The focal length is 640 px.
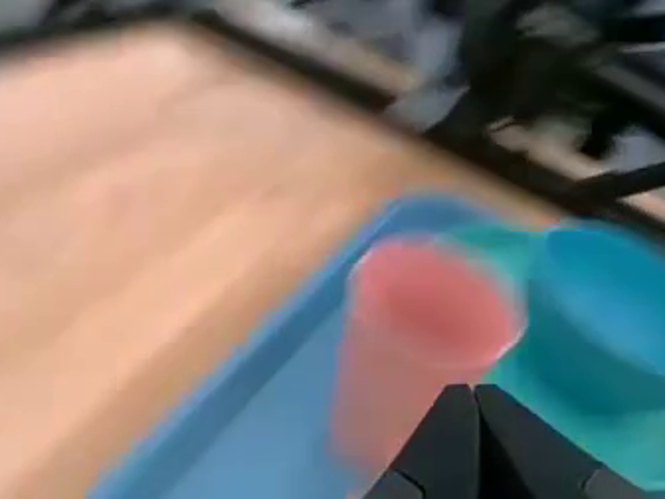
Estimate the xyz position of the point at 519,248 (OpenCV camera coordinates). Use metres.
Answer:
(0.155, -0.001, 0.518)

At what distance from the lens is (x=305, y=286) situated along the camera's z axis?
0.42m

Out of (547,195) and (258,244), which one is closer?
(258,244)

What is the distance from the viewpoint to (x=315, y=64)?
0.70 meters

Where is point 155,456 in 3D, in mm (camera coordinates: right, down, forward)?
(-82, 96, 302)

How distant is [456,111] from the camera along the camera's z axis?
67.0cm

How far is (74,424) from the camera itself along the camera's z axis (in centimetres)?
31.1

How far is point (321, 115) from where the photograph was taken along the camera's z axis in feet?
2.11

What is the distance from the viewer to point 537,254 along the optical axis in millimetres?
403

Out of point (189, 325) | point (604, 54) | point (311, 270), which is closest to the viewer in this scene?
point (189, 325)

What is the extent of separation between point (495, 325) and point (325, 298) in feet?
0.52

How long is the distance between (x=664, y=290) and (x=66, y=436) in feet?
1.26

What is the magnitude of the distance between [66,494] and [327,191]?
0.32 metres

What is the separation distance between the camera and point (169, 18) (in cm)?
70.4

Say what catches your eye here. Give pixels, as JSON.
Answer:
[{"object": "cup", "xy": [422, 335]}]

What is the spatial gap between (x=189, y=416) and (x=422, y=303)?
0.421ft

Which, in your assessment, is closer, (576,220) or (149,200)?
(149,200)

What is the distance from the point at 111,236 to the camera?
16.54 inches
